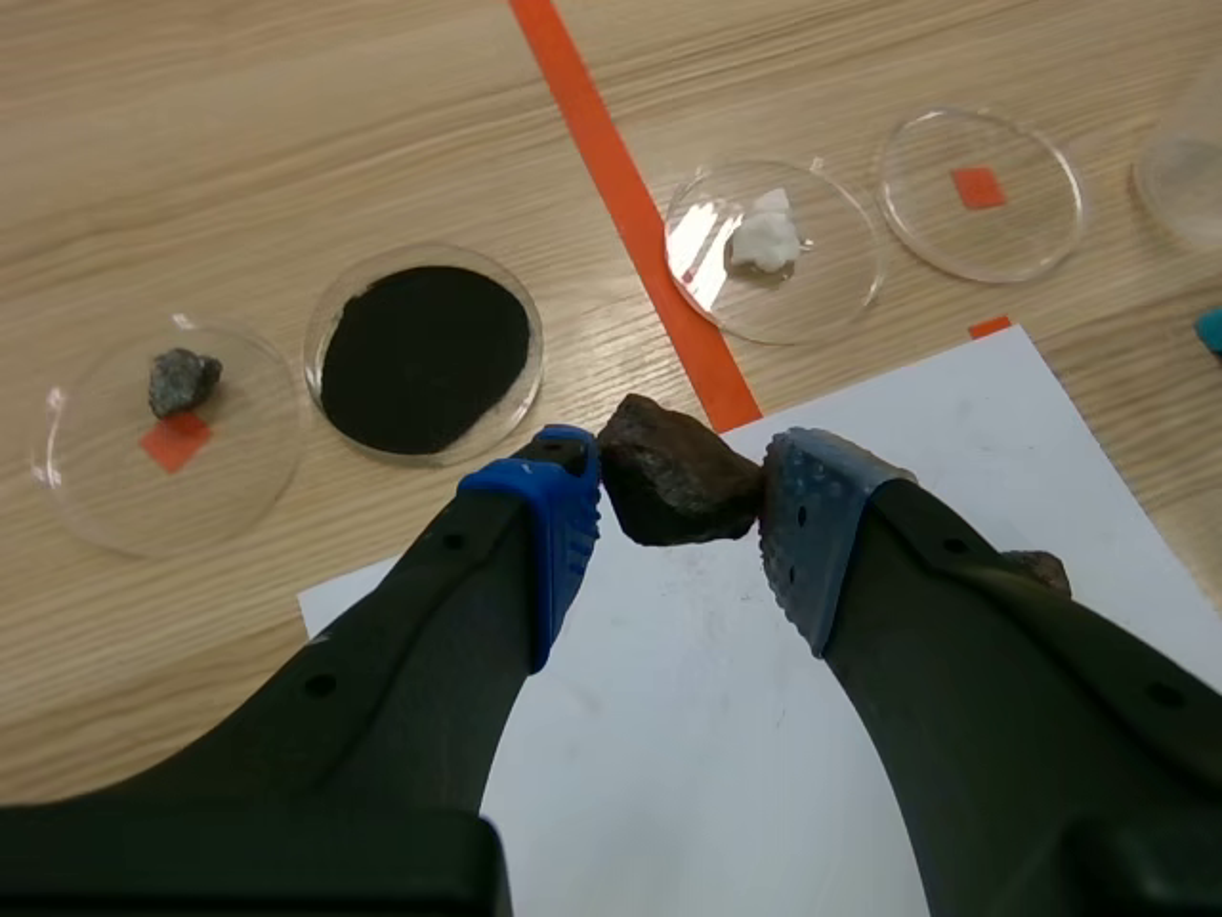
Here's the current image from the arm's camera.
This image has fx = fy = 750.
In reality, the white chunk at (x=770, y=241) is 3cm wide.
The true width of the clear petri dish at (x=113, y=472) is 9cm.
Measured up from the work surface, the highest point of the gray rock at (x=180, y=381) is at 2cm.
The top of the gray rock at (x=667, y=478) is 13cm above the work surface.
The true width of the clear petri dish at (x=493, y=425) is 9cm.
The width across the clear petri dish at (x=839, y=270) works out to 9cm.
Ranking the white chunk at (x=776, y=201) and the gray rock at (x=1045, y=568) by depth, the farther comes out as the white chunk.
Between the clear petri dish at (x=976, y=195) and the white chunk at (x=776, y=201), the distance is 10cm.
